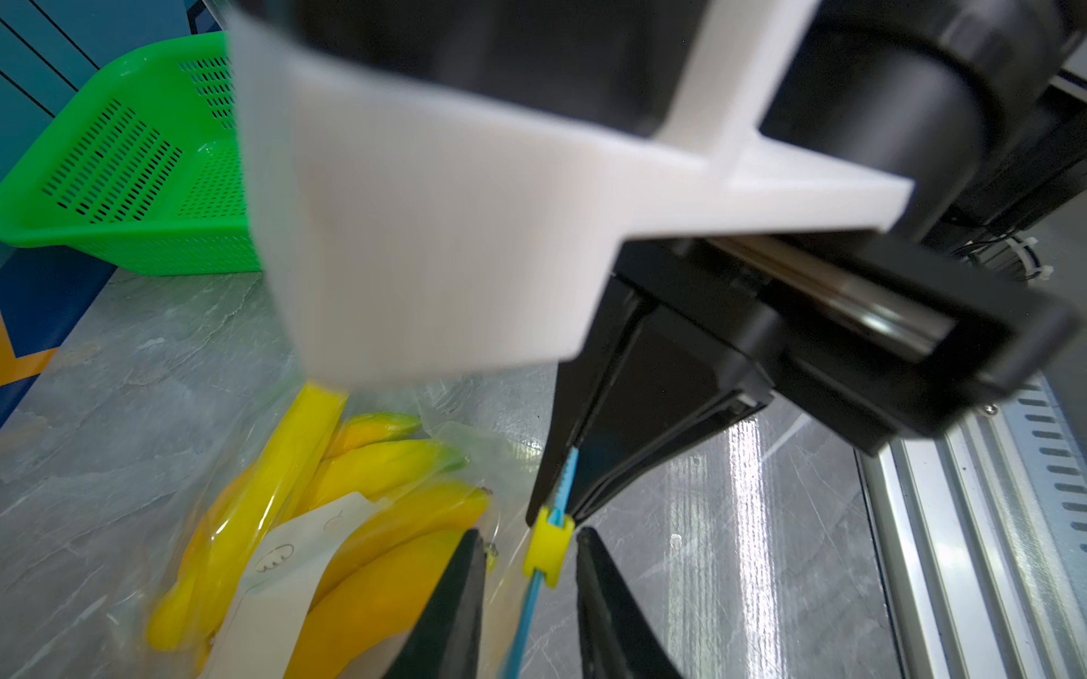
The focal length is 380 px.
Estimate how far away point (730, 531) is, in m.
0.25
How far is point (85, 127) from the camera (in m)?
0.37
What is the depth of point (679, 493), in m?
0.27
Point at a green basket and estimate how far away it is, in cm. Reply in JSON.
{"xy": [122, 185], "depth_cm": 39.9}
